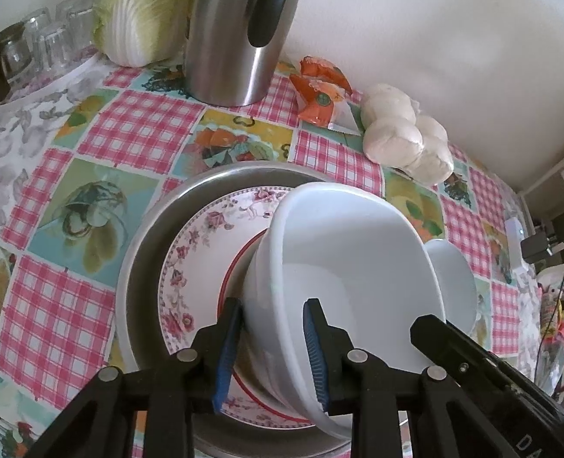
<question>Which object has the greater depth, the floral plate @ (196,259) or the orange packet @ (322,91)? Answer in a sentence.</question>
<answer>Depth comparison of the floral plate @ (196,259) and the orange packet @ (322,91): the farther is the orange packet.</answer>
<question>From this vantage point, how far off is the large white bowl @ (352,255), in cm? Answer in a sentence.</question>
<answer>The estimated depth of the large white bowl @ (352,255) from the camera is 15.2 cm.</answer>
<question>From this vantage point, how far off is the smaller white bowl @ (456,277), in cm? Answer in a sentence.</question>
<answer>Judging by eye, the smaller white bowl @ (456,277) is 25.8 cm from the camera.</answer>
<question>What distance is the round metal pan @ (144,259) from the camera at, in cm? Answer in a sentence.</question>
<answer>The camera is separated from the round metal pan @ (144,259) by 15.6 cm.</answer>
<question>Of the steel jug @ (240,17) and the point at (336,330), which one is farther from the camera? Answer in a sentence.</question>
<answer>Of the two, the point at (336,330) and the steel jug @ (240,17), the farther is the steel jug @ (240,17).</answer>
